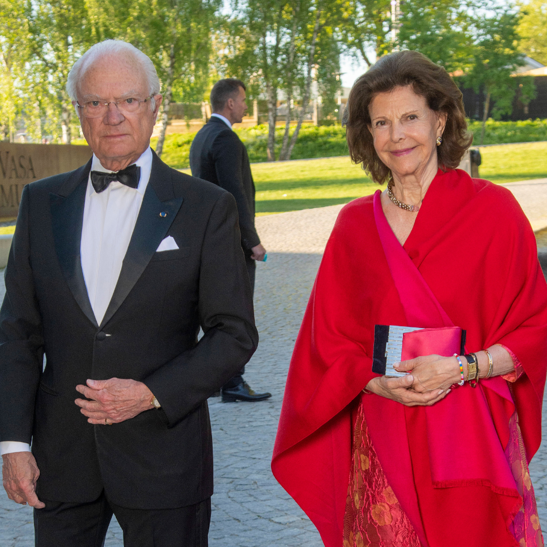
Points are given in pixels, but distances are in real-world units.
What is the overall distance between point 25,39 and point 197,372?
37.6 m

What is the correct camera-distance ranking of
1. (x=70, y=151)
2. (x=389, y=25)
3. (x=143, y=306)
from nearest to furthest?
(x=143, y=306), (x=70, y=151), (x=389, y=25)

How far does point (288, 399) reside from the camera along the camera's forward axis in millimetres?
2872

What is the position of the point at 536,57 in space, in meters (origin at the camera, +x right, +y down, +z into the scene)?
(28.39, -23.28, 79.17)

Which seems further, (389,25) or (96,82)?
(389,25)

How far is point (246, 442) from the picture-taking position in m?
5.33

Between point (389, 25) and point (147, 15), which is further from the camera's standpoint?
point (389, 25)

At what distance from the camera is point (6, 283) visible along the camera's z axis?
2.39 metres

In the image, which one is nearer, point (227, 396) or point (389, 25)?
point (227, 396)

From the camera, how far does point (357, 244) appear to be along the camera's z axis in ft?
8.92

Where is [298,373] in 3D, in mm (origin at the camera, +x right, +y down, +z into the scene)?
(96, 387, 2850)

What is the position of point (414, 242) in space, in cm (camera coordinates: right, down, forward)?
(50, -11, 259)

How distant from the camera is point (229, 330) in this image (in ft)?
7.32

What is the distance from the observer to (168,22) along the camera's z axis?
33090 mm

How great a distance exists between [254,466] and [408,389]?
2721 mm

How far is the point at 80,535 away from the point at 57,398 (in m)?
0.43

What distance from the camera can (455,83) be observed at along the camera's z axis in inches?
110

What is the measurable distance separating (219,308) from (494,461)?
1.02 m

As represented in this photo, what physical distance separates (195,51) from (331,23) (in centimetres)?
658

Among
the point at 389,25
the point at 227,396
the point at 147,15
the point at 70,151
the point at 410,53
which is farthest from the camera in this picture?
the point at 389,25

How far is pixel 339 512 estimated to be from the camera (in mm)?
2835

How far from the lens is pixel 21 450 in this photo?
2.24 metres

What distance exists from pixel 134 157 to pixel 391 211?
100 centimetres
